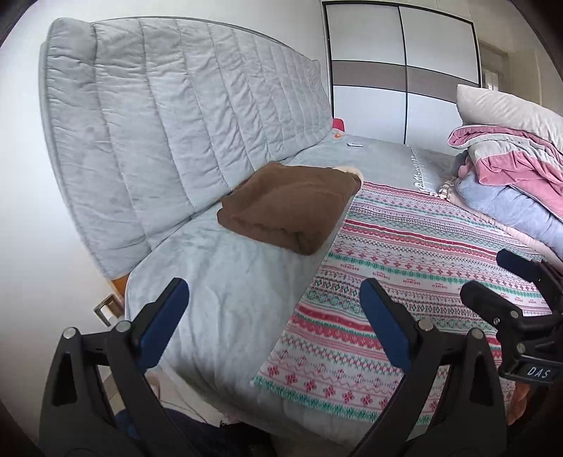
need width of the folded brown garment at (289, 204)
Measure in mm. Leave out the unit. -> 281
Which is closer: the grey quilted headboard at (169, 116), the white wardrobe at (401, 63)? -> grey quilted headboard
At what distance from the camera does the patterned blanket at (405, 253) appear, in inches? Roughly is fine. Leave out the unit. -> 17
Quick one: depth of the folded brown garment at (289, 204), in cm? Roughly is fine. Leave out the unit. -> 50
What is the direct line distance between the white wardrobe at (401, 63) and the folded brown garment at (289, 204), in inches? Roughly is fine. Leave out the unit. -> 93
